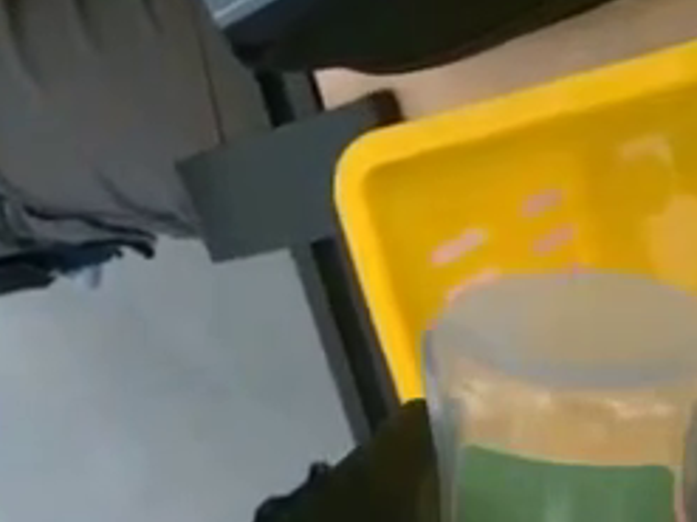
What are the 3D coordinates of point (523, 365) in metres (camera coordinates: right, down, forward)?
(0.017, 0.010, 0.085)

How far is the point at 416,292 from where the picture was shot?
0.148 meters

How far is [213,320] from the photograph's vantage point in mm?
1212

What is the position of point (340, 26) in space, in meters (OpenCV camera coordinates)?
(-0.001, -0.035, 0.140)

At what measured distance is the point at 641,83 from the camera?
0.115 meters

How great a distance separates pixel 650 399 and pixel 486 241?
7.5 centimetres

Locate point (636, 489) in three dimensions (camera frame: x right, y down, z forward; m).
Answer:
(0.026, 0.021, 0.080)

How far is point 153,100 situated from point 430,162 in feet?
1.251

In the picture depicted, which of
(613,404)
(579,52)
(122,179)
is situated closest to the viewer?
(613,404)

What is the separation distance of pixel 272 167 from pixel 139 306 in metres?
1.103

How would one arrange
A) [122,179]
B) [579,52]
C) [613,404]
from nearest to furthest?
1. [613,404]
2. [579,52]
3. [122,179]

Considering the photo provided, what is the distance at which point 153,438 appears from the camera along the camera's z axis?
1.352 m

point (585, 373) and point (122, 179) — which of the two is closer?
point (585, 373)

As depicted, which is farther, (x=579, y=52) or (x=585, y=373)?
(x=579, y=52)

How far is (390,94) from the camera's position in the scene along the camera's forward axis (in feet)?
0.606

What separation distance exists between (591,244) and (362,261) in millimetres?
46

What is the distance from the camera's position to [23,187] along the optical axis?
1.797 ft

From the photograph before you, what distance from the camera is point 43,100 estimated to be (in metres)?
0.517

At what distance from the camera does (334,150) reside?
189 mm

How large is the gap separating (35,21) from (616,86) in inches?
17.74

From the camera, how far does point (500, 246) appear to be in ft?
0.505

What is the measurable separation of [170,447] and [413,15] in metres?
1.263

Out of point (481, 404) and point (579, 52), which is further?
point (579, 52)
